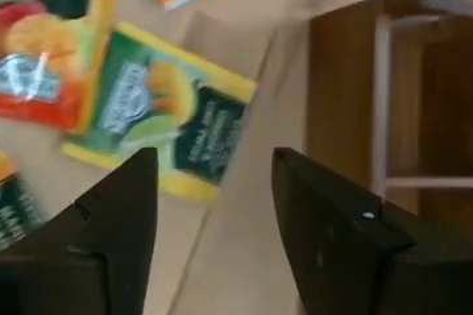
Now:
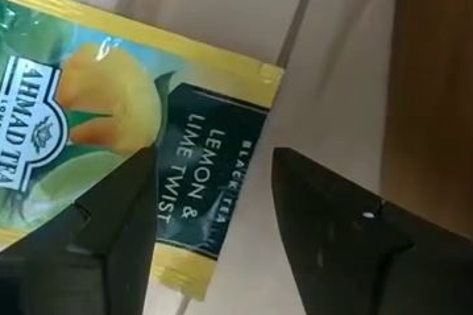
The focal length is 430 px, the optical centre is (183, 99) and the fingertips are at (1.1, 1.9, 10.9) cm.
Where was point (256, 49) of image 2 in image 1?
[241, 72]
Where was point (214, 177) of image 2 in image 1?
[220, 138]
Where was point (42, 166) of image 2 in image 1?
[134, 120]
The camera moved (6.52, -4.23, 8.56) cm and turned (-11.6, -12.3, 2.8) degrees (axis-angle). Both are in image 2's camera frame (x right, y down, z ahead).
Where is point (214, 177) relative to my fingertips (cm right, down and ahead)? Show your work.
In image 1: (220, 138)
Lens distortion: small
Without the rotation = (220, 138) rotated by (11.6, 12.3, -2.8) degrees = (317, 46)
Disparity in y = 46 - 177 = -131 px
Pixels from centre = 46 - 99 = -53 px
Depth = (focal length * move down - pixels from centre * move ahead) / disparity = (430 * (-4.23) - (-53) * 8.56) / (-131) = (-1818.9 - (-453.68)) / (-131) = -1365.22 / (-131) = 10.4 cm
Right of the camera = (x - centre x) * depth / focal length = (214 - 183) * 10.4 / 430 = 0.7 cm
Down from the camera = (y - centre y) * depth / focal length = (177 - 99) * 10.4 / 430 = 1.9 cm
From the fingertips = (right, down, depth) - fingertips = (0.7, 1.9, 10.4) - (1.1, 1.9, 10.9) = (-0.4, 0.0, -0.5) cm
Between the fingers? yes
